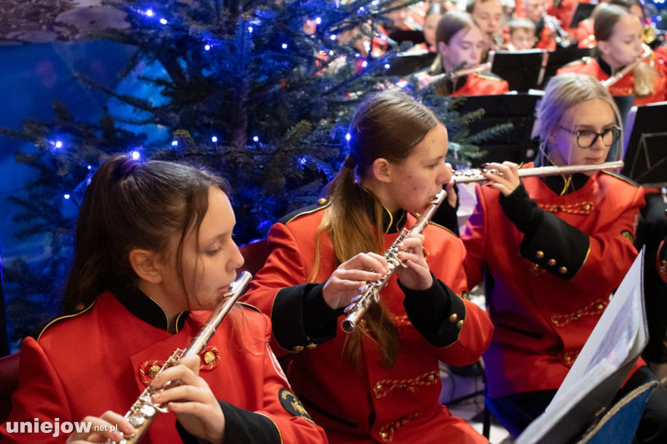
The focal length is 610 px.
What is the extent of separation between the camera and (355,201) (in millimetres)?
1743

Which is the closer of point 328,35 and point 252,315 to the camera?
point 252,315

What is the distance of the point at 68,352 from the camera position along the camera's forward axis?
1.19m

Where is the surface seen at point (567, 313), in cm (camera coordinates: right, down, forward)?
(78, 31, 204)

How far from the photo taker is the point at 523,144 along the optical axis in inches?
135

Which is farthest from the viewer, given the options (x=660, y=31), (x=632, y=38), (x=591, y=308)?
(x=660, y=31)

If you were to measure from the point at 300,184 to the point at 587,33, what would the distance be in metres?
6.13

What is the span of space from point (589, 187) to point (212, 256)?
4.75 ft

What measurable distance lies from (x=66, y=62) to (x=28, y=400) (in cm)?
181

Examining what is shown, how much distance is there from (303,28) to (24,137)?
3.47ft

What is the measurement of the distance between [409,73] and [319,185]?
8.54ft

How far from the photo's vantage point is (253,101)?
2125mm

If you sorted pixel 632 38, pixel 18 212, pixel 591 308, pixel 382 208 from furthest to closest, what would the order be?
pixel 632 38 → pixel 18 212 → pixel 591 308 → pixel 382 208

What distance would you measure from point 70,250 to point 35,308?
13.7 inches

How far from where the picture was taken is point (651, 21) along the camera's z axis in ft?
23.4

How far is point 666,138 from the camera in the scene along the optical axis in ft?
9.73

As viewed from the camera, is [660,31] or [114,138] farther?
[660,31]

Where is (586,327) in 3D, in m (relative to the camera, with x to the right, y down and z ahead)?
(0.84, 0.35, 2.04)

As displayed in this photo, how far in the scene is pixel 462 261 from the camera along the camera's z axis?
72.3 inches

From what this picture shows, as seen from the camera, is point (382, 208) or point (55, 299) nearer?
point (55, 299)

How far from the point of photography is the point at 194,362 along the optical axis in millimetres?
1070

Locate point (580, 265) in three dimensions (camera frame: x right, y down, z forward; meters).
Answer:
(0.79, 0.14, 1.95)

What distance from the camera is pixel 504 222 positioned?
2.12 metres
